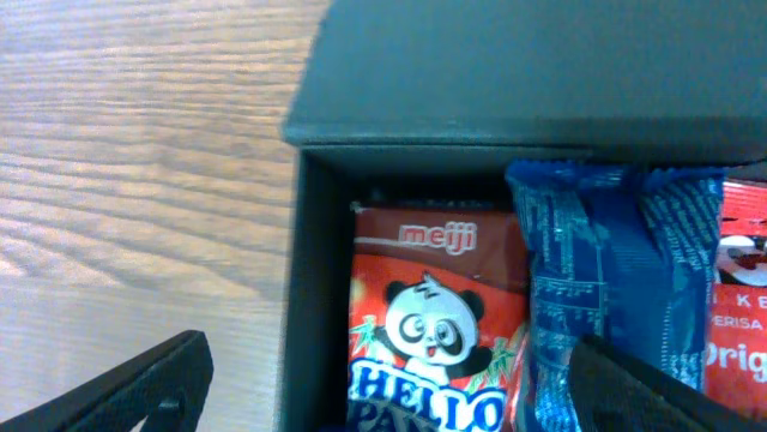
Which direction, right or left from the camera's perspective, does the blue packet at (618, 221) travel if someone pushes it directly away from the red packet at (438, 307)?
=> right
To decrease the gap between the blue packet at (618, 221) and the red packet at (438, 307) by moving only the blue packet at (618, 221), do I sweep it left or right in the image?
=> left
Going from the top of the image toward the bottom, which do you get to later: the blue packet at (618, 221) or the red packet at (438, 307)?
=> the red packet
